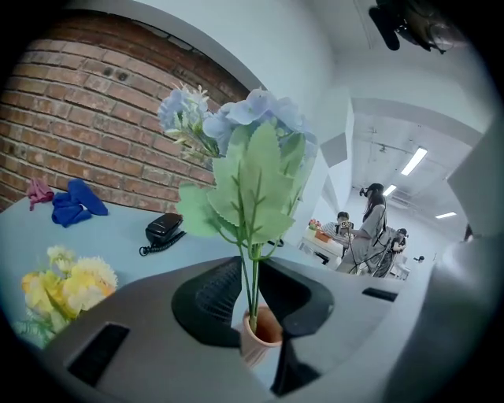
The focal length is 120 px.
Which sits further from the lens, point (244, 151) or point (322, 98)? My answer is point (322, 98).
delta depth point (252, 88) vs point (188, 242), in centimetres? 8 cm behind.
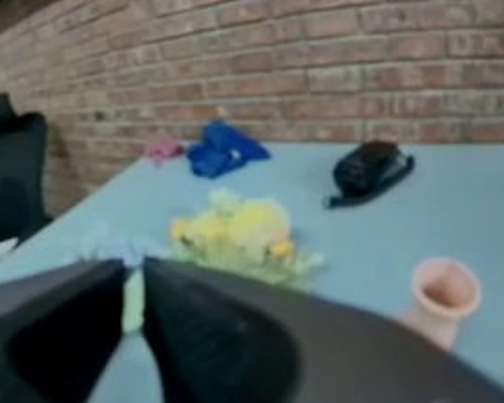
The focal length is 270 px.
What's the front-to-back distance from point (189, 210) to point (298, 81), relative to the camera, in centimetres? Point (298, 81) sits 13 cm further back.
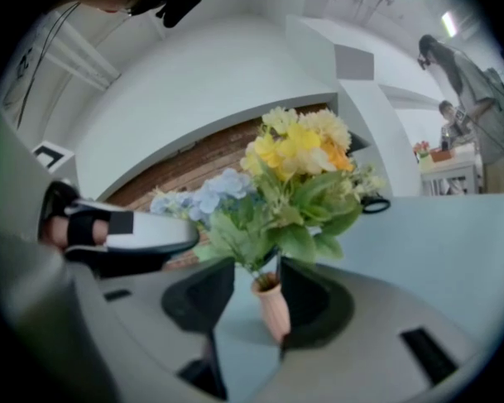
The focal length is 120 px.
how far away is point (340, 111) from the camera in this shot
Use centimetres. That's 56 cm.
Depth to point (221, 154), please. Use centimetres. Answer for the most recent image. Its depth is about 67 cm.
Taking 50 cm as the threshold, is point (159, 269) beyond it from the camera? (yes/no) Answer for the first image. no
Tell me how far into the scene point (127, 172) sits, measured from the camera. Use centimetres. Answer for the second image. Its depth is about 61 cm.
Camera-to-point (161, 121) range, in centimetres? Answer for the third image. It's 54 cm away.
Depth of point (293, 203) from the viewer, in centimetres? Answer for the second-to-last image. Around 49 cm.
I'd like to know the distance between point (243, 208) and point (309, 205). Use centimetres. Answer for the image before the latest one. It comes to 18 cm.
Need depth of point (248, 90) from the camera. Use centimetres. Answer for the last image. Somewhere near 52 cm.
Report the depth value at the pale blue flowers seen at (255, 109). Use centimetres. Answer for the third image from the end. Estimated at 8 cm.
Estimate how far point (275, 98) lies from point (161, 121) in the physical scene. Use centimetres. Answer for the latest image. It comes to 64 cm.
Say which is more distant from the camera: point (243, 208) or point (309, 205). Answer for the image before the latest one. Probably point (309, 205).
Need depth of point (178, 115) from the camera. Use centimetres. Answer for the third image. The camera is 54 cm from point (178, 115).
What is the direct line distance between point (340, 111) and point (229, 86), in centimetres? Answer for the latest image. I'd say 68 cm.
